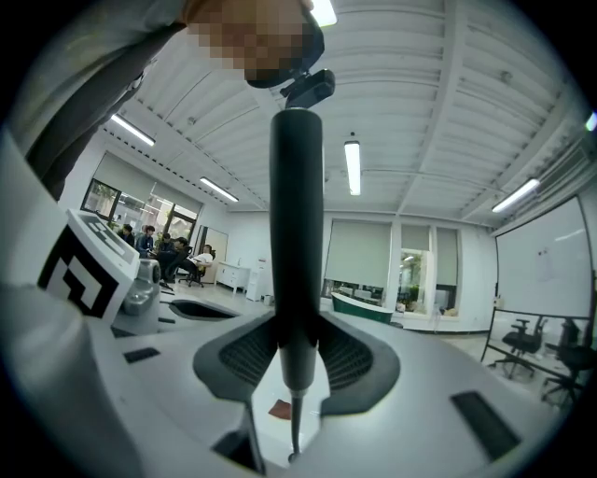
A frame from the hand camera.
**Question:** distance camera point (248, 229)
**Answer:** The camera is 4.31 m from point (248, 229).

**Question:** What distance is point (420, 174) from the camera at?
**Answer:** Approximately 1.58 m.

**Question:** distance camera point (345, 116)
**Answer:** The depth is 1.33 m.

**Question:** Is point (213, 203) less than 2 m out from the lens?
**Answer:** No.

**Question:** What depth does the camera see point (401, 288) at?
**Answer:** Estimated at 2.71 m.

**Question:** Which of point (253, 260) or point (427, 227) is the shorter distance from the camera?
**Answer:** Point (427, 227) is in front.

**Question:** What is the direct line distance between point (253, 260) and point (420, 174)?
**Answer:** Best guess: 4.26 m.

